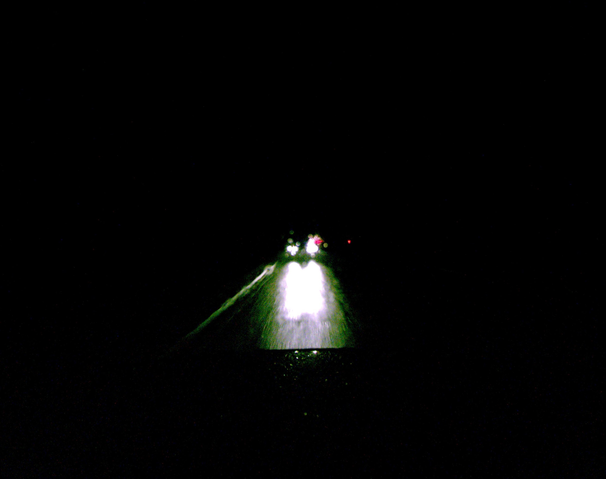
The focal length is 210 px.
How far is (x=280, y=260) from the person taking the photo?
15916mm

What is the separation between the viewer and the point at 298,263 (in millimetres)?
15068

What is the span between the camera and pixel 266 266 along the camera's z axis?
12614 millimetres

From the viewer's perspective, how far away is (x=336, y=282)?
8128 millimetres

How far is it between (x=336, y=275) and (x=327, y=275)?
43 centimetres

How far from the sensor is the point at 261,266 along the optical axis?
12.6 meters

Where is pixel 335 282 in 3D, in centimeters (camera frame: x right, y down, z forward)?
(119, 153, 811)

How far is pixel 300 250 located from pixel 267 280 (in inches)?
328

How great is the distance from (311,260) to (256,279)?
30.2ft

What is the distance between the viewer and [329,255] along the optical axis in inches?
814

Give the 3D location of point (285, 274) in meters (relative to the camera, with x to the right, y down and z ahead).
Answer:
(-0.91, 1.59, 10.43)

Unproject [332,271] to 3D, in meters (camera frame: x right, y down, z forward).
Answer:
(1.43, 1.50, 10.89)

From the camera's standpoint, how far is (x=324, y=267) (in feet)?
39.6

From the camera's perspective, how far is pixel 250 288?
7.05 m

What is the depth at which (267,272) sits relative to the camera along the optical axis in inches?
412
